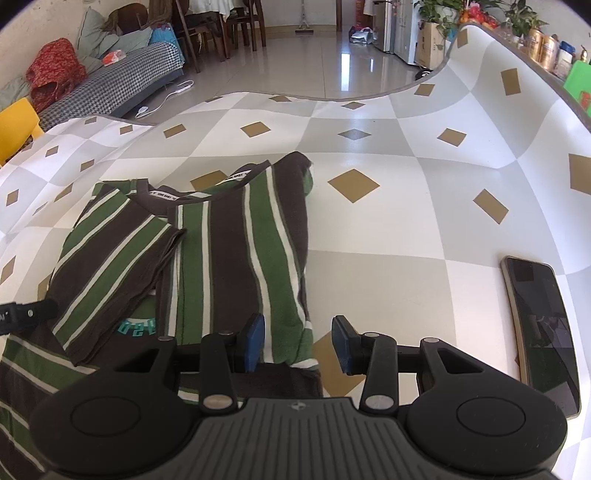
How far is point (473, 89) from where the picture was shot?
1.200 ft

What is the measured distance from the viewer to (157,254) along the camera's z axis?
242mm

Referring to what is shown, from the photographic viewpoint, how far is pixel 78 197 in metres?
0.36

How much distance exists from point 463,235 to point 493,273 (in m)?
0.05

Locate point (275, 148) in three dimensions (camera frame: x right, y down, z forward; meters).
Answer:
(-0.034, -0.168, 0.405)

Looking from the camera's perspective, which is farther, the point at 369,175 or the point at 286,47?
the point at 286,47

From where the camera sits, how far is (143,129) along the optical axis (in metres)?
0.68

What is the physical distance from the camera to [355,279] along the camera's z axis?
220 mm

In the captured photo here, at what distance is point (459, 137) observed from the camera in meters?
0.38

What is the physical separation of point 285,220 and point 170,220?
0.13 meters

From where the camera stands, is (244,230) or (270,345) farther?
(244,230)

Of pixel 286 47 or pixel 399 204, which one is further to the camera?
pixel 286 47

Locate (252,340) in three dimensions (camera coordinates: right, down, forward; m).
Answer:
(-0.017, 0.031, 0.098)

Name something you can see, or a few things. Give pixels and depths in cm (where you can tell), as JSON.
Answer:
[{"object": "striped shirt", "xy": [229, 240], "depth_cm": 23.9}, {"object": "checked table cover", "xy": [369, 236], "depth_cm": 24.6}, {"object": "checked throw", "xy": [122, 86], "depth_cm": 109.0}, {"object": "dark phone", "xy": [539, 328]}, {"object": "shiny tiled floor", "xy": [314, 62], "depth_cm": 182.6}]

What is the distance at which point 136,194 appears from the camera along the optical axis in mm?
294

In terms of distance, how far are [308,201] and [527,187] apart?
308 millimetres

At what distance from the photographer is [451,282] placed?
0.683 feet

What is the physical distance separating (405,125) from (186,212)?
416 mm
